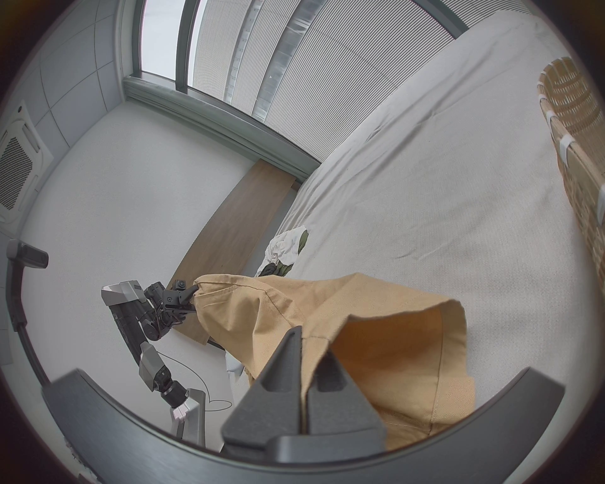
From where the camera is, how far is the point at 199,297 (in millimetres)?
263

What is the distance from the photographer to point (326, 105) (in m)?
0.919

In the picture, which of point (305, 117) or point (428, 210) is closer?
point (428, 210)

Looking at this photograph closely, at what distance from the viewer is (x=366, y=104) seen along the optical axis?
0.816 m

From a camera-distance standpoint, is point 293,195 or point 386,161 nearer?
point 386,161

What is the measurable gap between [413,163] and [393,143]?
0.143 metres

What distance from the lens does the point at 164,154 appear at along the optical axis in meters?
1.068

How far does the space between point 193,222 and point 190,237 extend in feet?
0.384

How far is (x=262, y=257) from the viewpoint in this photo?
118.7 cm

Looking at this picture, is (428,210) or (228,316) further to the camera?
(228,316)

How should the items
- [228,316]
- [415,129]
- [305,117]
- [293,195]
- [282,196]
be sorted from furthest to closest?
[293,195]
[282,196]
[305,117]
[415,129]
[228,316]

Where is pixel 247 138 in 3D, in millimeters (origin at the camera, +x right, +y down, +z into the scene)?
(-460, -872, 1198)

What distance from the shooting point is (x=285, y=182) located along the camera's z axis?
1.421 meters

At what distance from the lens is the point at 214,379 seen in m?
0.788

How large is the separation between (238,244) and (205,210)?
38.4 cm

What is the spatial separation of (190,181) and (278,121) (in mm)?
871

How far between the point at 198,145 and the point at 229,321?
5.520 ft

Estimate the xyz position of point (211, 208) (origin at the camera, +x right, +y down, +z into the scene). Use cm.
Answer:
(-70.3, -26.5, 115.9)

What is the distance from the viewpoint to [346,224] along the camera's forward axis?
36.2 cm

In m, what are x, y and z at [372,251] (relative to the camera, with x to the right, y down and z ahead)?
(0.109, 0.013, 0.240)

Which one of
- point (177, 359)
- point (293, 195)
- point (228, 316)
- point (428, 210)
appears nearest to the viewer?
point (428, 210)

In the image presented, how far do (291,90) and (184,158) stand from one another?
1049mm

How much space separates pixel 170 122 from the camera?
1137mm
